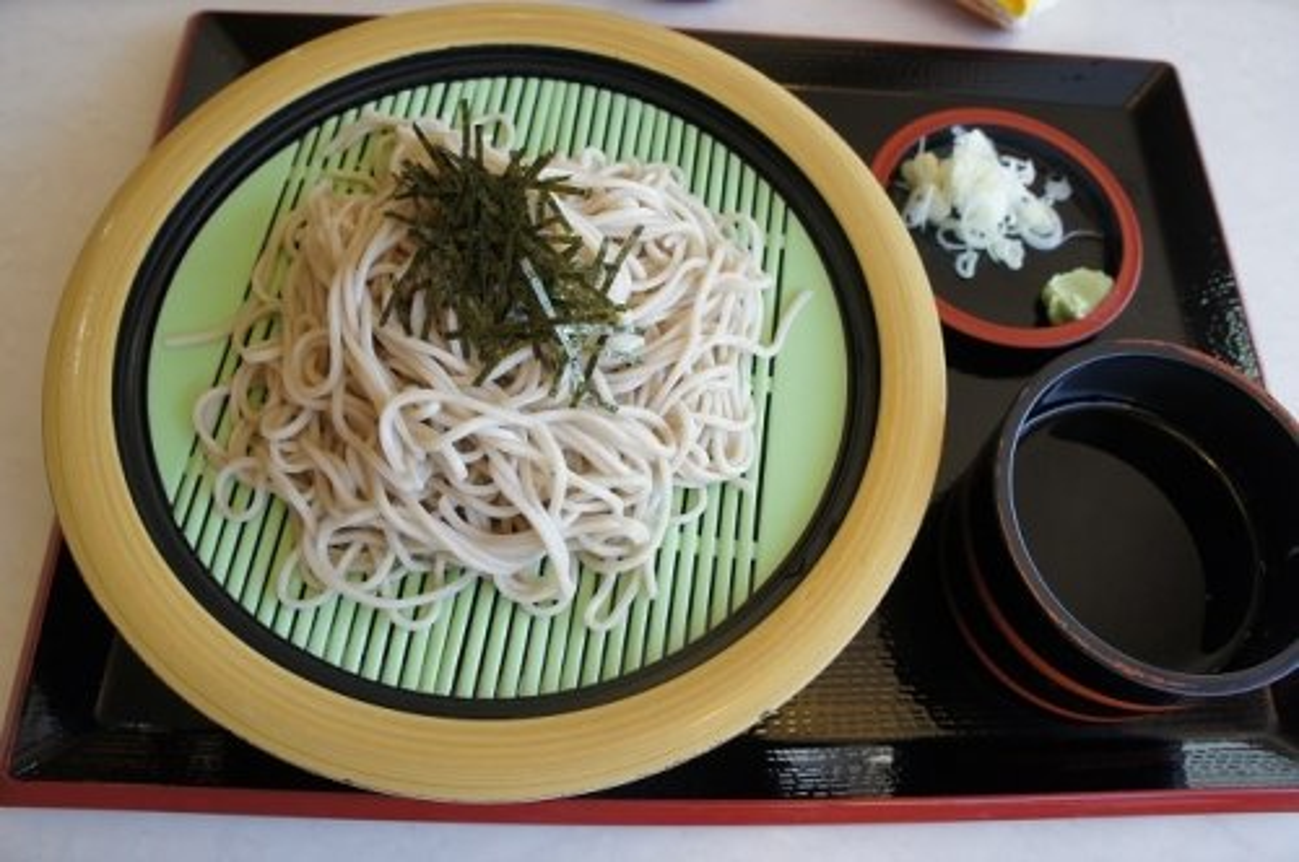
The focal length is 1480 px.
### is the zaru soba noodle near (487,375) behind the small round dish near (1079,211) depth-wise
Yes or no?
no

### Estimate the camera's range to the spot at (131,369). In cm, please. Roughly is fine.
The camera is 38 cm from the spot at (131,369).

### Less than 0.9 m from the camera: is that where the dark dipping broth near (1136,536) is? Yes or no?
yes

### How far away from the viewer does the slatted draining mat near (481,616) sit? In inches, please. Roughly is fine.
The depth is 14 in.

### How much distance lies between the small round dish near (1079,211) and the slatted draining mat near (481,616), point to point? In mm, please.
It comes to 230 mm.

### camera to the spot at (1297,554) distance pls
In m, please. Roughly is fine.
It's 0.37 m away.

